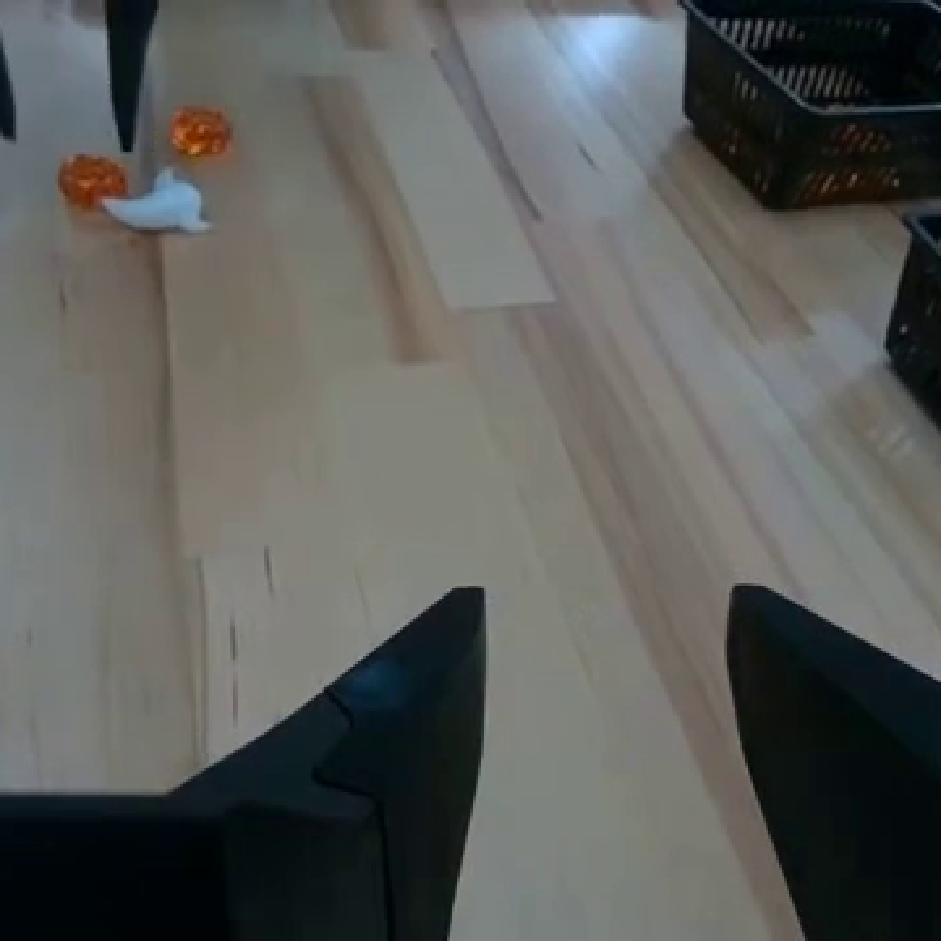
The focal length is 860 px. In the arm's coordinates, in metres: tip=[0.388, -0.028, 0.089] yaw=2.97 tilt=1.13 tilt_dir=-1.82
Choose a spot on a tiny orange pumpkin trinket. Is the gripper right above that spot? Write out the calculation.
Tiny orange pumpkin trinket: pixel (87, 179)
Going straight down, the gripper lands at: (503, 881)
Gap right in the image ≈ -0.158 m
Gap up in the image ≈ 0.225 m
Image right, in the arm's axes = (cos(yaw), sin(yaw)) = (cos(2.97), sin(2.97)) = (-0.985, 0.171)
Image up, in the arm's axes = (-sin(yaw), cos(yaw)) = (-0.171, -0.985)
Move = gap right × image right + gap up × image up = -0.158 × (-0.985, 0.171) + 0.225 × (-0.171, -0.985) = (0.117, -0.249) m
Target = tip + move = (0.388, -0.028) + (0.117, -0.249) = (0.505, -0.277) m
Distance to move = √(0.117² + (-0.249)²) = 0.275 m
Lined up (within 0.02 m)? 0.275 ≥ 0.02, so no
